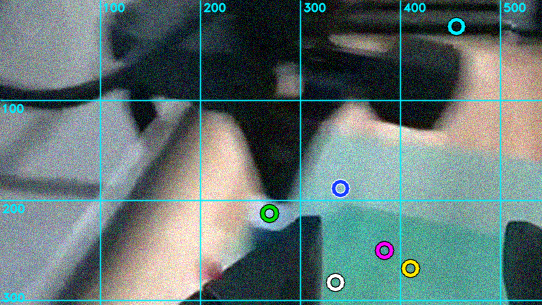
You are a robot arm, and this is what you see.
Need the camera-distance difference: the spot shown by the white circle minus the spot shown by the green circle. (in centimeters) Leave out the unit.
7.2
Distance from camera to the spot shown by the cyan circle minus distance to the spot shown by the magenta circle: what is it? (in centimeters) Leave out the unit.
23.7
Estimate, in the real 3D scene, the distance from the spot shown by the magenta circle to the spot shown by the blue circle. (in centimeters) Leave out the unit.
7.7
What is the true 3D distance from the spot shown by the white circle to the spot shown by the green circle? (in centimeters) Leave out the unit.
10.4
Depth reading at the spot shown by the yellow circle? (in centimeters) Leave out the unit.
41.7
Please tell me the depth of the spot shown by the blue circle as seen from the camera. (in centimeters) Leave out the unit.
49.5
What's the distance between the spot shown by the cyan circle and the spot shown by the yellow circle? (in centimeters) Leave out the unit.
36.9
